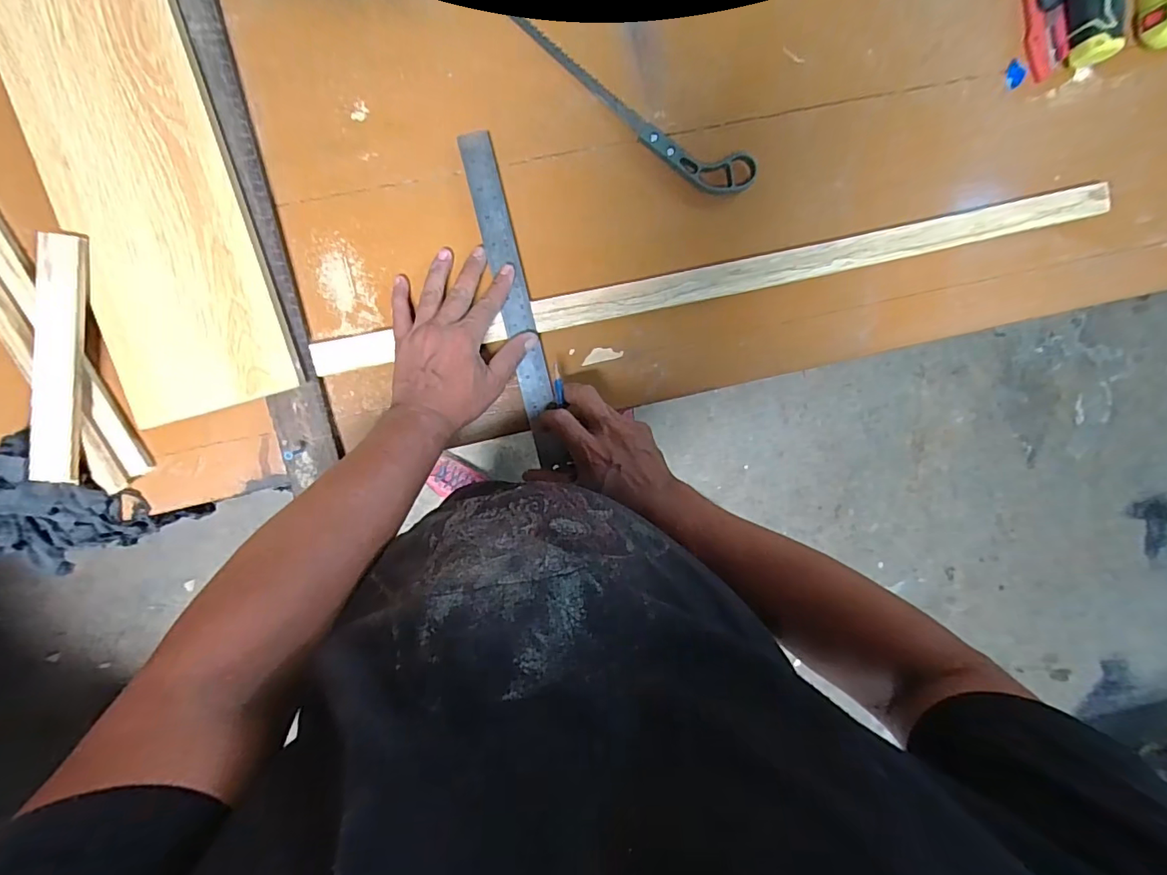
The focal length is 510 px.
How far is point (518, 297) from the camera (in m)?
0.480
